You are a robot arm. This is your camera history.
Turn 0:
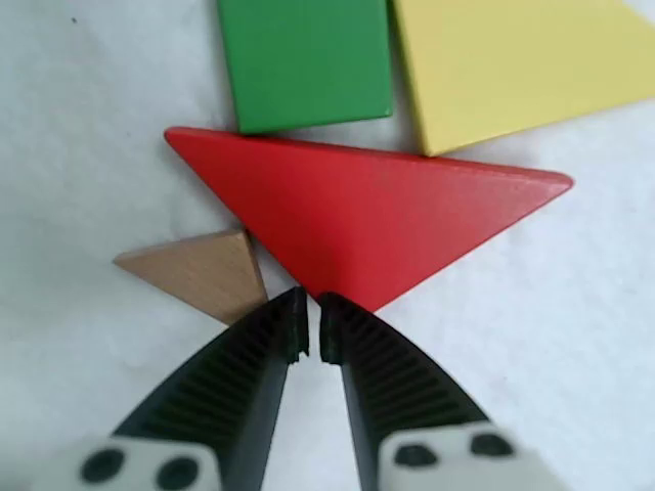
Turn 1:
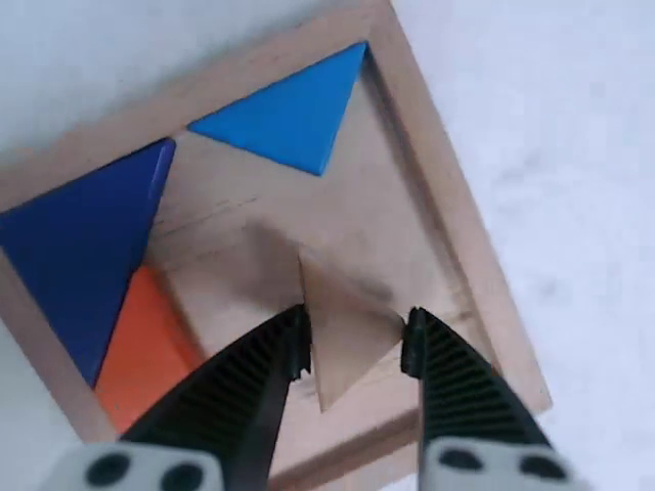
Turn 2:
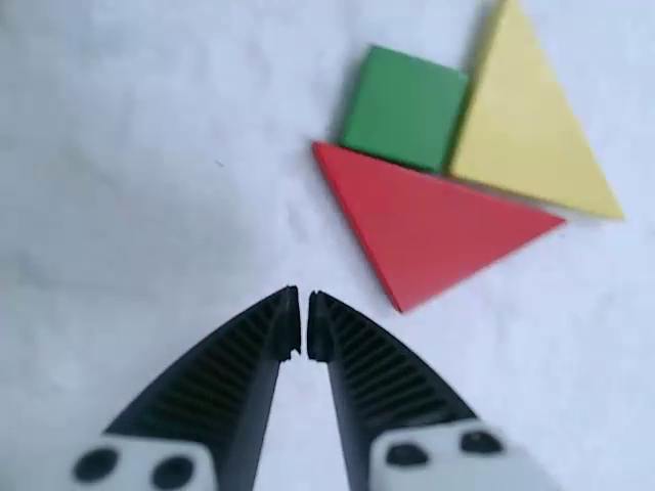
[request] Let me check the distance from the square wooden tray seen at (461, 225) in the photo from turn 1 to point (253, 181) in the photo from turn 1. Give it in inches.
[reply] 2.5
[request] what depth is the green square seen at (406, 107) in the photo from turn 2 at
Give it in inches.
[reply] 6.4
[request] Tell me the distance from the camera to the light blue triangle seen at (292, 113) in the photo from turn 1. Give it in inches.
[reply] 5.0
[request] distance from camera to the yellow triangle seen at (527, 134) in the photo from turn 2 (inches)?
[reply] 6.4
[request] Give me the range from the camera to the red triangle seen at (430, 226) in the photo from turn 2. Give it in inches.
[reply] 6.2
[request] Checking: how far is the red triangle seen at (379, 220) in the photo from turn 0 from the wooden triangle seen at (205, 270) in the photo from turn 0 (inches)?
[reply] 1.7
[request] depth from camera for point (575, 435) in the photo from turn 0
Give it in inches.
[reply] 5.6
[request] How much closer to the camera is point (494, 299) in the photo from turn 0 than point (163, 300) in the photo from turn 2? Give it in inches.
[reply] 1.2
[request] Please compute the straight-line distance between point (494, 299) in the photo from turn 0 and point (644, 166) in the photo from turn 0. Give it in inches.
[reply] 1.9
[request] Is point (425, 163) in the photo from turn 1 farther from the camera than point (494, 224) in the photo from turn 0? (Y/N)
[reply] Y
